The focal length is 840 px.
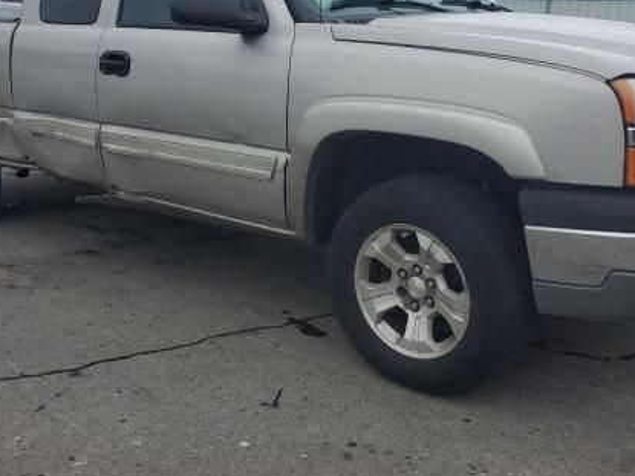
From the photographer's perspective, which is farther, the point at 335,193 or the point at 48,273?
the point at 48,273

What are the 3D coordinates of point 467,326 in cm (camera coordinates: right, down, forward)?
(56, 33, 315)

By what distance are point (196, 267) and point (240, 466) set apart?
2.27 meters

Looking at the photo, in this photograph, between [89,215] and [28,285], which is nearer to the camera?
[28,285]

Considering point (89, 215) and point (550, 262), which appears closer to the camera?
point (550, 262)

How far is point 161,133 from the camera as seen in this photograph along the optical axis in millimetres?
4074

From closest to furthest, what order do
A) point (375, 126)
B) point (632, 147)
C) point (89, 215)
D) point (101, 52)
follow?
1. point (632, 147)
2. point (375, 126)
3. point (101, 52)
4. point (89, 215)

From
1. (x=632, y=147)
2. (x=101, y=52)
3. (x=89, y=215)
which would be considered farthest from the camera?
(x=89, y=215)

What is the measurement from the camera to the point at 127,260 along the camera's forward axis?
514 centimetres

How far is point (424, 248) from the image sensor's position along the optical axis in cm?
324

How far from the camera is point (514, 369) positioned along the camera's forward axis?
144 inches

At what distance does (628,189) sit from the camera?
109 inches

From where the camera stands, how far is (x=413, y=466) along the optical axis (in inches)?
114

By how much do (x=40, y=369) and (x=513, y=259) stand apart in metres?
2.01

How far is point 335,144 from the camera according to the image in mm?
3466

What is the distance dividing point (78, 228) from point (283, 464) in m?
3.44

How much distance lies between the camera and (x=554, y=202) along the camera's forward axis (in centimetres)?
282

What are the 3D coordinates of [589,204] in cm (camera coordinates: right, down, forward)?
(90, -11, 276)

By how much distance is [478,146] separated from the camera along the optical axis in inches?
115

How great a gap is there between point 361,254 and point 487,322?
603 millimetres

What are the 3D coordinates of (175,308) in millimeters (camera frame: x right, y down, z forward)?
(-726, 358, 4352)

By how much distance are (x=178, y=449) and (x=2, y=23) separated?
3.18m

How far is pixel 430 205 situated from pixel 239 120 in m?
1.04
